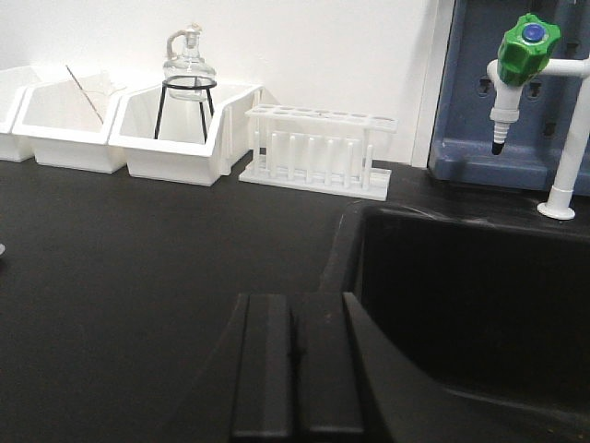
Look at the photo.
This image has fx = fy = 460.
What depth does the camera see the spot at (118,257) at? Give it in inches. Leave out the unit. 17.8
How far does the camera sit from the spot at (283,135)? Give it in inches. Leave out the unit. 26.1
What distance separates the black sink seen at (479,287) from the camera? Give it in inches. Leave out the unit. 25.9
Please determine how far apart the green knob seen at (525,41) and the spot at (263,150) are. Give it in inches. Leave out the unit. 15.1
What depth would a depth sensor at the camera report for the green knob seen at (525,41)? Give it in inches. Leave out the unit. 17.3
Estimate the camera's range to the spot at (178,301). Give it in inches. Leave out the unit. 15.5
